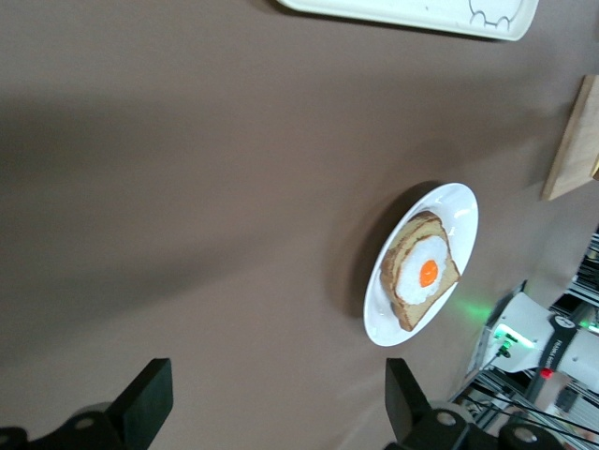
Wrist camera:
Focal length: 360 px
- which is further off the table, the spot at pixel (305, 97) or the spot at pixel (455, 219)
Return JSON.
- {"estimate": "spot at pixel (455, 219)"}
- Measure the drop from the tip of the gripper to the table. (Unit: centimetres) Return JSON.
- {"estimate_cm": 13.0}
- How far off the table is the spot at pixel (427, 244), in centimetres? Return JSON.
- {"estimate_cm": 2.8}
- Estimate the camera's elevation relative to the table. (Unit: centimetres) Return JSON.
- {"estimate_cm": 22.6}
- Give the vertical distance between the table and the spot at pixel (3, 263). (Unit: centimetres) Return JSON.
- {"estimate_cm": 0.0}
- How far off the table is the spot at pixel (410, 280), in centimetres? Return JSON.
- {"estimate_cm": 3.1}
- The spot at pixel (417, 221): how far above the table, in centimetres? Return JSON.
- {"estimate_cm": 1.6}
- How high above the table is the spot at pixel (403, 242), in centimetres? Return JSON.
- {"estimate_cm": 2.0}
